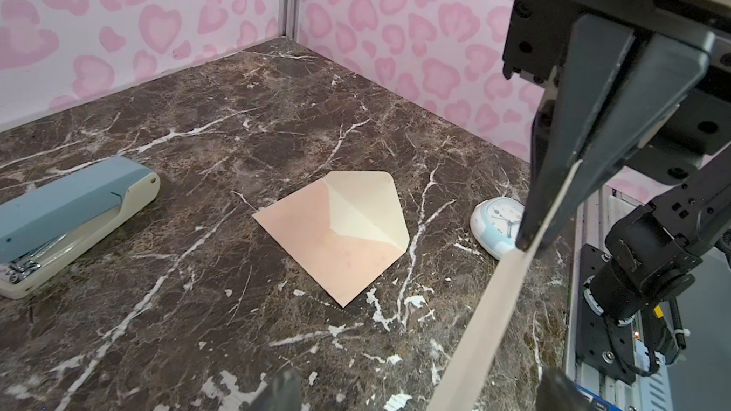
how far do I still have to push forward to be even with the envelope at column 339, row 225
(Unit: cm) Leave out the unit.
33.8
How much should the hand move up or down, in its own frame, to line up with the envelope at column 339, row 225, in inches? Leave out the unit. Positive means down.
6.8
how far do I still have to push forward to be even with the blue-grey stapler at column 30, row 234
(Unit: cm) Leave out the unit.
19.6
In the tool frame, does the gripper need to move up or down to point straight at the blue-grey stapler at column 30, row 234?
down
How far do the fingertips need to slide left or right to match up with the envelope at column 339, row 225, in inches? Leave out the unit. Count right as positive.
-3.8
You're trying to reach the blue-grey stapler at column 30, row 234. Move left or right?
left
